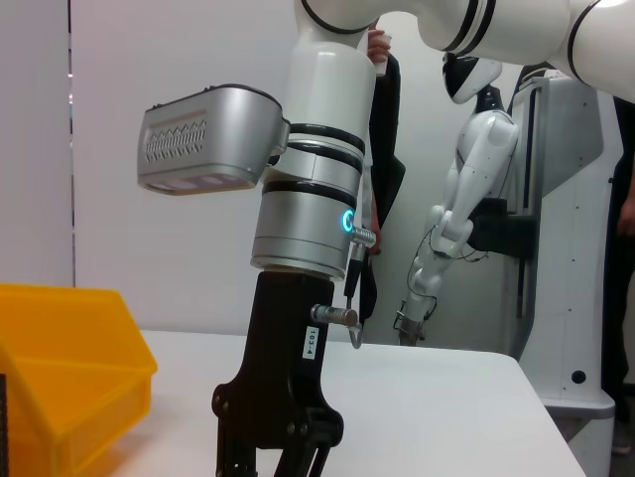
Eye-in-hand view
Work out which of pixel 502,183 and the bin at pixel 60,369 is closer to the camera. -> bin at pixel 60,369
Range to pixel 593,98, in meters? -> 1.66
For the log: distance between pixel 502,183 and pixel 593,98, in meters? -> 0.34
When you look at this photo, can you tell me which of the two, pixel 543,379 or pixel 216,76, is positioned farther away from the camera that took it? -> pixel 543,379
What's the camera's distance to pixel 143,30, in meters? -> 0.79
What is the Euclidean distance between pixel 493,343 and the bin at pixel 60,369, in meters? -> 2.06
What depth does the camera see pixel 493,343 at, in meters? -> 2.32
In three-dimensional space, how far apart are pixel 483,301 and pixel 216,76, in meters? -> 1.77
